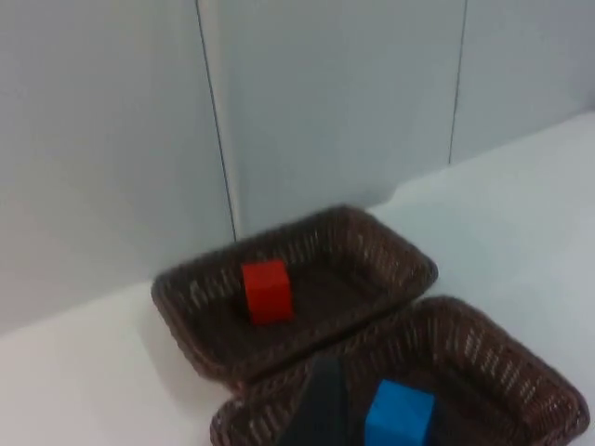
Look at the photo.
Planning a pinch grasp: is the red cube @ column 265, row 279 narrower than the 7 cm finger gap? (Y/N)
Y
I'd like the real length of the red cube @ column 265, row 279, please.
6.9 cm
